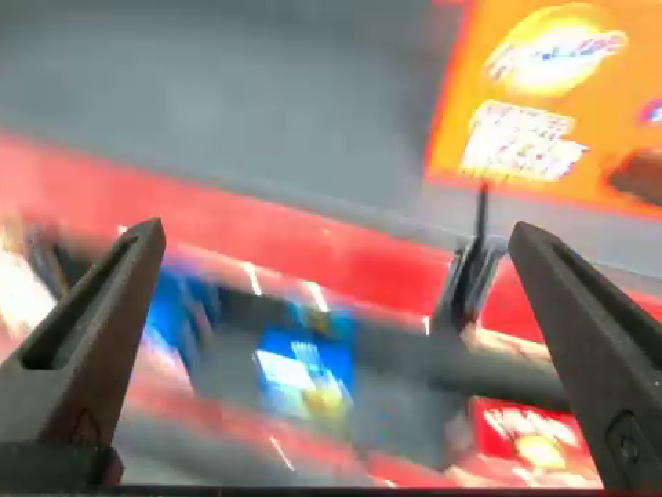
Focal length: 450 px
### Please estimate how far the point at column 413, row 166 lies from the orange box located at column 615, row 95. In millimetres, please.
They're about 93 mm apart.

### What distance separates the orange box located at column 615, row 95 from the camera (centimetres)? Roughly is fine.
The camera is 19 cm from the orange box located at column 615, row 95.

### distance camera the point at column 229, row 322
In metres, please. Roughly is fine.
It's about 0.62 m away.

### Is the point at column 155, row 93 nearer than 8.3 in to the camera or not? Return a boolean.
false

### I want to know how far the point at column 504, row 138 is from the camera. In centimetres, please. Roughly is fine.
I'd estimate 22 cm.

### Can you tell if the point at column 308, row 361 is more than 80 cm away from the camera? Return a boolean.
false

